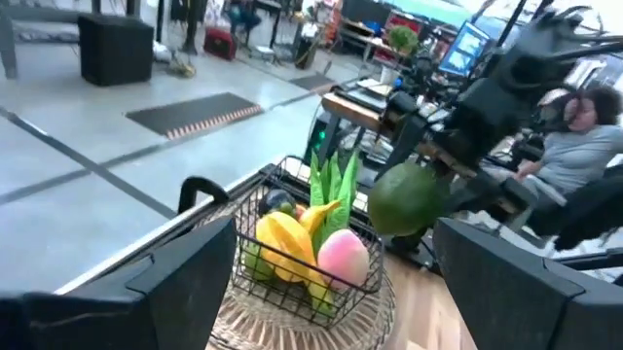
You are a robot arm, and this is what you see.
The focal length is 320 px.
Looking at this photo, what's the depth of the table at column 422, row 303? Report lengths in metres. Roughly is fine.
0.6
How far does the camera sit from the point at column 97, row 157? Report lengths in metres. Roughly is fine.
2.0
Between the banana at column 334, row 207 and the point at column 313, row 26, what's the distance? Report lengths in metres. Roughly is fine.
5.4
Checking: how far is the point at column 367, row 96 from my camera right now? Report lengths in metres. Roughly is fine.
1.8
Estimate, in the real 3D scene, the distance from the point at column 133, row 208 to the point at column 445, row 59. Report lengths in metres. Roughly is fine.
2.6
